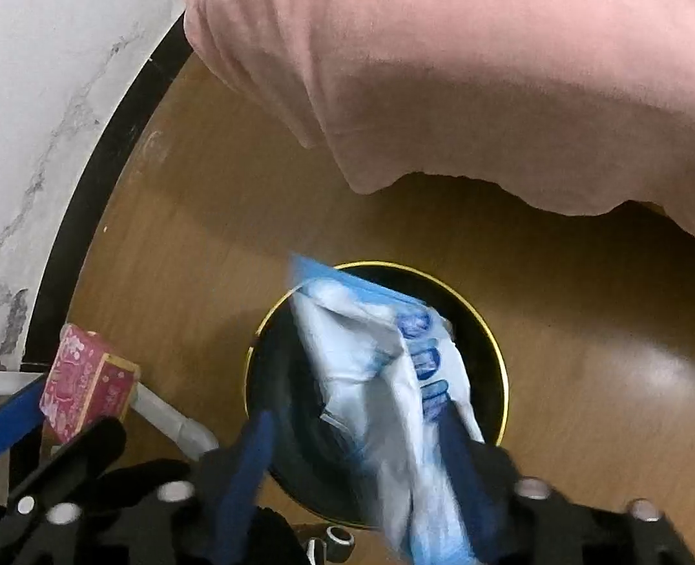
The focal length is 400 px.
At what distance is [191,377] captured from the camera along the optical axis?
0.660m

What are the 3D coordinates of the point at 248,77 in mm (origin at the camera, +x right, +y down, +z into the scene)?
(-109, -229, 389)

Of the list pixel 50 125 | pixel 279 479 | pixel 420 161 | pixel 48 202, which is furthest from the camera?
pixel 48 202

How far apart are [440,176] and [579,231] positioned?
0.237 metres

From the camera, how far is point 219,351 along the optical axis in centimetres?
65.4

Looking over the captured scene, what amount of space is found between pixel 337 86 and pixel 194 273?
1.696 ft

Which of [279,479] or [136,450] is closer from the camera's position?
[279,479]

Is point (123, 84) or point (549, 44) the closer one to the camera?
point (549, 44)

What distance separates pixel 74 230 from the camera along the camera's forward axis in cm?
77.2

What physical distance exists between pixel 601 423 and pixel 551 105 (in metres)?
0.474

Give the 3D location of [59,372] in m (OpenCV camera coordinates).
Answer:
(-0.120, 0.034, 0.130)

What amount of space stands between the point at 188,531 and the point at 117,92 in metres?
0.997

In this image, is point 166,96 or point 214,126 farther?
point 166,96

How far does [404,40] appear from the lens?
23.0cm

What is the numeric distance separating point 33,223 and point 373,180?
764 millimetres

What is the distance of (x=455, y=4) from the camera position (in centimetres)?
20.5

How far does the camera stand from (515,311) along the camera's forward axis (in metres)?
0.541

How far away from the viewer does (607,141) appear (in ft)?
0.732

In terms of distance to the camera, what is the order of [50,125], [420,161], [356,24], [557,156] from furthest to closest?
[50,125] → [420,161] → [557,156] → [356,24]

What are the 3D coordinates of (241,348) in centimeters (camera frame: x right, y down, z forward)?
(-17.9, 10.9, 64.4)

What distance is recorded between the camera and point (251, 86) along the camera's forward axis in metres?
0.407

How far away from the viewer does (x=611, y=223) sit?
1.717 ft

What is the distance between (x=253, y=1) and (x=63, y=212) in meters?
0.736
